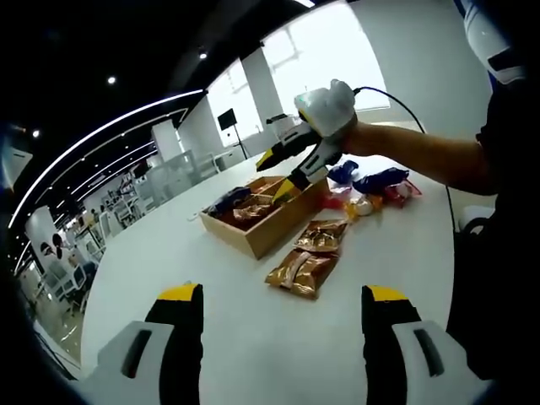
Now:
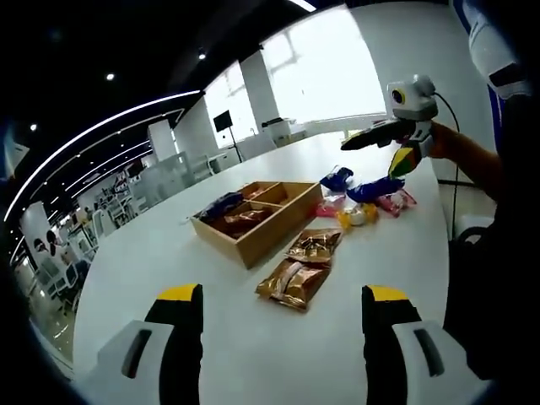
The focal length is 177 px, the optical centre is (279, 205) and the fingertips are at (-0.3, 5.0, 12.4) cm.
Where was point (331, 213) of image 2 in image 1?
[337, 204]
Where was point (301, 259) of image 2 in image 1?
[309, 249]
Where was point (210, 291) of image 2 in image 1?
[219, 284]
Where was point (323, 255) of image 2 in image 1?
[331, 244]
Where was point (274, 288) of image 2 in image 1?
[283, 278]
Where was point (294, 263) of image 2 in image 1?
[303, 253]
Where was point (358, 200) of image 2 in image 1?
[363, 191]
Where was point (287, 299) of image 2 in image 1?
[296, 288]
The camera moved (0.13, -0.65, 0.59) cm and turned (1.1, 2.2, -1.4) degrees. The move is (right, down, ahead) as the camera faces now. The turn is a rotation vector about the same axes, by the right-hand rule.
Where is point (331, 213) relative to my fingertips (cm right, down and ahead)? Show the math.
Same point in image 1: (337, 204)
Lens distortion: small
With the camera's turn undone = (337, 204) rotated by (-1.1, -2.2, 1.4) degrees = (330, 209)
Shift in y = 209 − 213 = -4 px, too small to triangulate
Estimated depth ≈ 29.8 cm
Right of the camera ≈ 8.9 cm
Down from the camera ≈ 1.4 cm
From the fingertips = (right, down, depth) − fingertips = (8.9, 1.4, 29.8) − (-0.3, 5.0, 12.4) = (9.2, -3.6, 17.4) cm
If I closed now, would that point be between the fingertips? no
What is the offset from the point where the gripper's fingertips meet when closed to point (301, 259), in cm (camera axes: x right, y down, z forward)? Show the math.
Same point in image 1: (309, 249)
Lens distortion: small
With the camera's turn undone = (309, 249) rotated by (-1.1, -2.2, 1.4) degrees = (301, 253)
Shift in y = 253 − 259 = -6 px, too small to triangulate
Estimated depth ≈ 21.1 cm
Right of the camera ≈ 2.7 cm
Down from the camera ≈ 6.8 cm
From the fingertips = (right, down, depth) − fingertips = (2.7, 6.8, 21.1) − (-0.3, 5.0, 12.4) = (3.0, 1.8, 8.7) cm
If I closed now, would that point be between the fingertips? no
